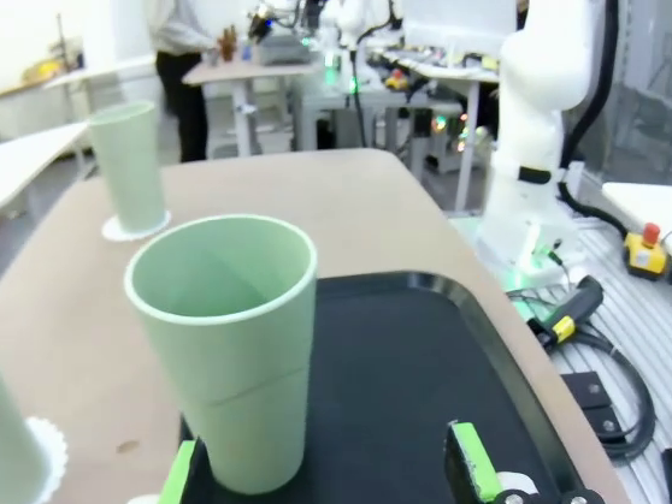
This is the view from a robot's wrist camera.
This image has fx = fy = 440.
If this photo were rotated a quarter turn anticlockwise, which part would the cup end up in, top or bottom?
Answer: bottom
Counting pixel columns from the left edge, does the cup come before the middle column?
Answer: yes
